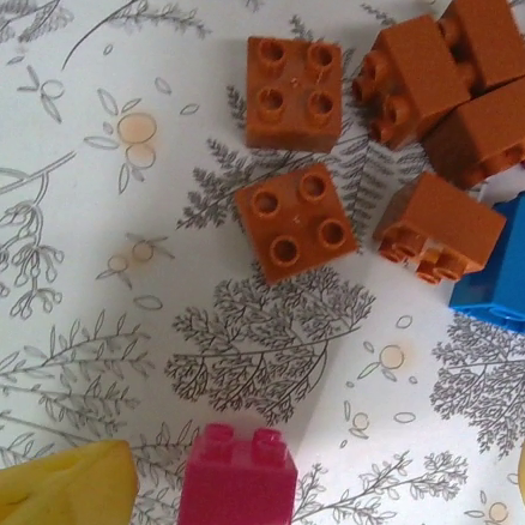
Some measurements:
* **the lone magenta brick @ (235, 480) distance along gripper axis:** 1 inch
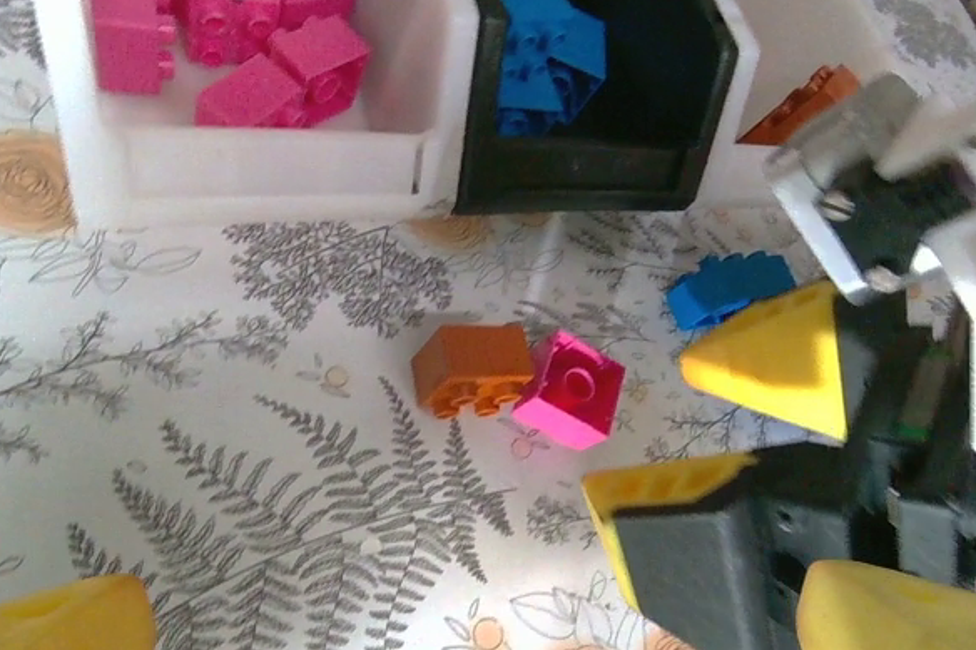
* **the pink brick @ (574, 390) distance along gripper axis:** 6 inches
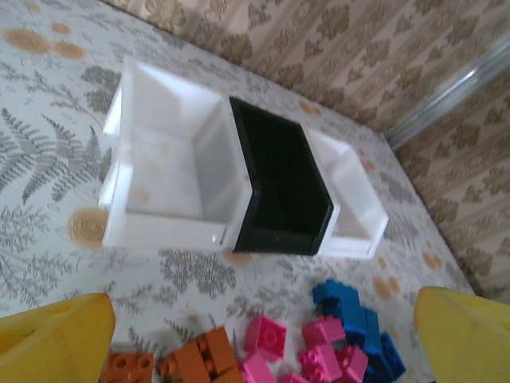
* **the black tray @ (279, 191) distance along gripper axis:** 13 inches
